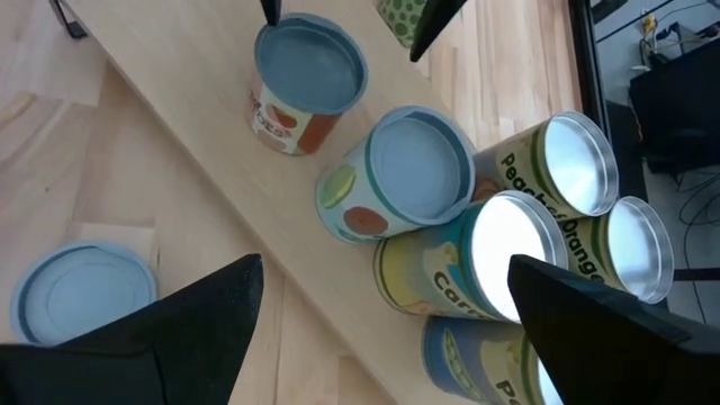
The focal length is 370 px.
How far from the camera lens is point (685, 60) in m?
1.918

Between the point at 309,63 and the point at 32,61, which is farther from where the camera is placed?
the point at 32,61

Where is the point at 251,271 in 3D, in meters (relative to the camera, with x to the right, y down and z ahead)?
(-0.027, 0.017, 0.093)

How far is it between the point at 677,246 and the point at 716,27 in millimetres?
1508

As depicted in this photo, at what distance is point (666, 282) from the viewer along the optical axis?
0.225 m

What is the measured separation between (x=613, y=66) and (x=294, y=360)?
2.623m

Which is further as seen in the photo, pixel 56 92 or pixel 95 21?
pixel 56 92

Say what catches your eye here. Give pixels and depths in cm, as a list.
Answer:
- shelf cans [422, 169]: 19.9 cm
- teal can [83, 294]: 19.8 cm

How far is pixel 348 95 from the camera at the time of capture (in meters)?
0.214

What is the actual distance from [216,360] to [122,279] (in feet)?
0.548

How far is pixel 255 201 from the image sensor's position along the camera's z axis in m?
0.232

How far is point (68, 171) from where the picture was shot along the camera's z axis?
229mm

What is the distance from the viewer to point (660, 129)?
1967mm

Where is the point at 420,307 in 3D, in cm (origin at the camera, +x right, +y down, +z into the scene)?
(3.9, 6.5, 23.0)

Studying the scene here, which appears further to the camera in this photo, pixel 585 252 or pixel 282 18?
pixel 585 252

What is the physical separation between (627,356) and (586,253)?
0.607 feet

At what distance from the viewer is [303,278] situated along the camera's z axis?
0.234 metres

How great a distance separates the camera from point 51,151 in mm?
227
